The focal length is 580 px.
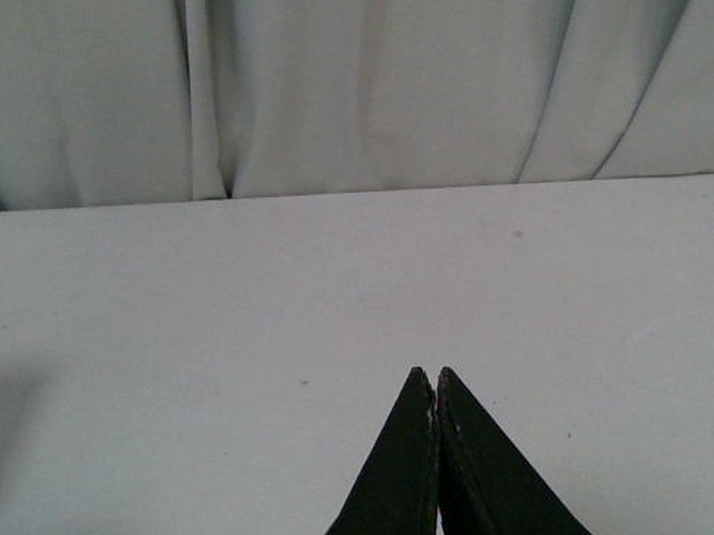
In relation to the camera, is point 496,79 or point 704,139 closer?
point 496,79

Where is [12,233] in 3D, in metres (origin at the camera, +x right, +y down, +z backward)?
(-0.303, -0.030, -0.514)

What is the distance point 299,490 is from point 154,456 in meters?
0.082

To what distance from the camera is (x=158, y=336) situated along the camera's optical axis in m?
0.398

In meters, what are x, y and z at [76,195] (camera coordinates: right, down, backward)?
(-0.262, -0.068, -0.546)

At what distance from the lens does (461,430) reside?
80 millimetres

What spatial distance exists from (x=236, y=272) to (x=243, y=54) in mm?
175

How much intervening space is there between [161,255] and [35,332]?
0.371ft

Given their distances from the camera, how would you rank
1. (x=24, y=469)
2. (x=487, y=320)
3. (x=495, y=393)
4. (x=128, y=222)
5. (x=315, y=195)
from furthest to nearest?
1. (x=315, y=195)
2. (x=128, y=222)
3. (x=487, y=320)
4. (x=495, y=393)
5. (x=24, y=469)

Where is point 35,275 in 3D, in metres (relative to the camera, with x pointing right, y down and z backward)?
(-0.252, 0.006, -0.460)

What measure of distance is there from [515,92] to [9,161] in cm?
45.3

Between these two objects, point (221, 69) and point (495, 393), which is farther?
point (221, 69)

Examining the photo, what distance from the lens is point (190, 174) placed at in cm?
53.3

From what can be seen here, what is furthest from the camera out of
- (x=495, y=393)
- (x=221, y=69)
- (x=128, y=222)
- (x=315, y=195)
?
(x=315, y=195)

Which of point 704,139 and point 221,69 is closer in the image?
point 221,69

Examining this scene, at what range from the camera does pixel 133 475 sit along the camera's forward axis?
0.306 metres

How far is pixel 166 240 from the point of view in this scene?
0.502 meters

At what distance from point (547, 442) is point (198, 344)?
0.228m

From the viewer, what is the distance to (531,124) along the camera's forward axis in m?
0.539

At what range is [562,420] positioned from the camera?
336 mm

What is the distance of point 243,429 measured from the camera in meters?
0.332

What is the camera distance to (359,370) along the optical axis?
371 millimetres

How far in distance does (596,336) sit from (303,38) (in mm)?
313
